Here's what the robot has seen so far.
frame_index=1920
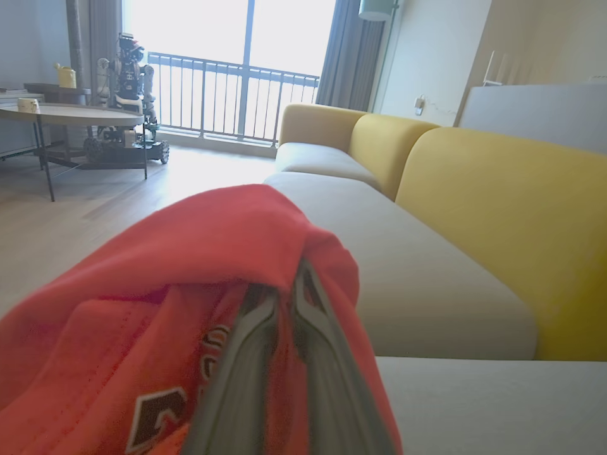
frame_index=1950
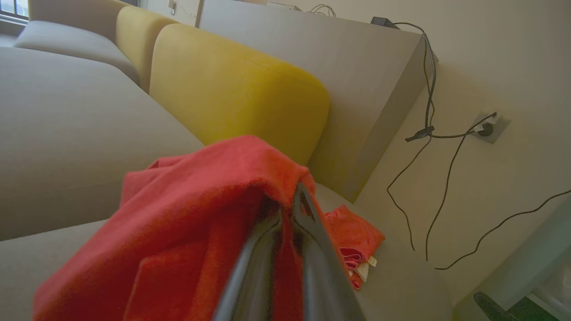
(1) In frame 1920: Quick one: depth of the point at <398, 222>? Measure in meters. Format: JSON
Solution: {"answer_m": 1.05}
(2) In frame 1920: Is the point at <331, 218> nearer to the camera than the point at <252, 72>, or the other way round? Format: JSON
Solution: {"answer": "point at <331, 218>"}
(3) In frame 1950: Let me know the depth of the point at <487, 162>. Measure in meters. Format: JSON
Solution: {"answer_m": 0.70}
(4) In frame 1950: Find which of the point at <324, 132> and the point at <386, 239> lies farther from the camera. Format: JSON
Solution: {"answer": "point at <324, 132>"}
